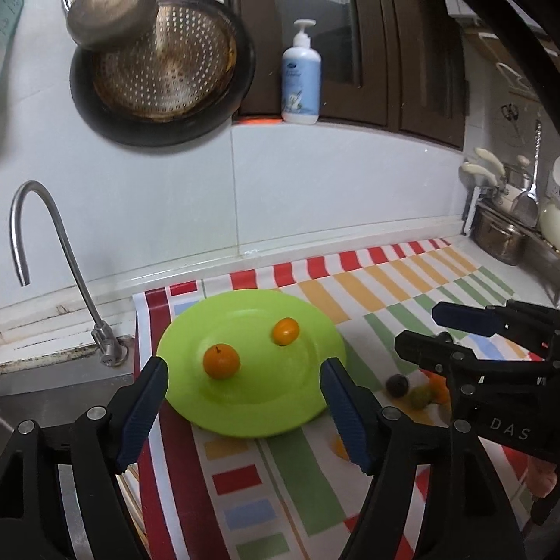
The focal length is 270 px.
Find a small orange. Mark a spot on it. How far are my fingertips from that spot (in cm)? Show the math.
Where the fingertips would meet: at (243, 361), depth ≈ 13.1 cm
Small orange: at (221, 358), depth ≈ 27.0 cm
Forward = object depth - fingertip depth = 27.0 - 13.1 = 13.9 cm
Right of the fingertips ≈ -2.3 cm
Down from the fingertips ≈ 3.4 cm
Total distance = sqrt(forward^2 + right^2 + down^2) = sqrt(13.9^2 + (-2.3)^2 + 3.4^2) = 14.5 cm
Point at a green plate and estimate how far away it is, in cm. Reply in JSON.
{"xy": [274, 393], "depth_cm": 26.5}
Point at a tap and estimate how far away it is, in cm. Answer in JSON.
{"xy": [113, 353], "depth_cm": 30.2}
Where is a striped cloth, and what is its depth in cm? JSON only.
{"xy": [216, 496], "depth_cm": 18.2}
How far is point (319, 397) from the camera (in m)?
0.244
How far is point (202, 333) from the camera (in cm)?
33.5
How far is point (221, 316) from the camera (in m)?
0.357
